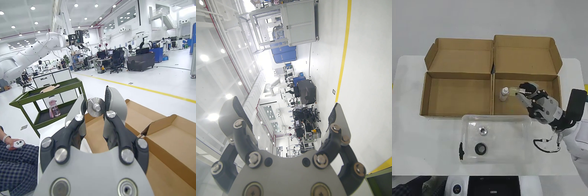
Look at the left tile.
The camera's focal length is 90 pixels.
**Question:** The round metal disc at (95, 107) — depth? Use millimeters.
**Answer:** ~114 millimeters

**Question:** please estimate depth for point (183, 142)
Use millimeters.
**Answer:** ~324 millimeters

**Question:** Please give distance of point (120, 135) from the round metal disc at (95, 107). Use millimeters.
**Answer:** ~51 millimeters

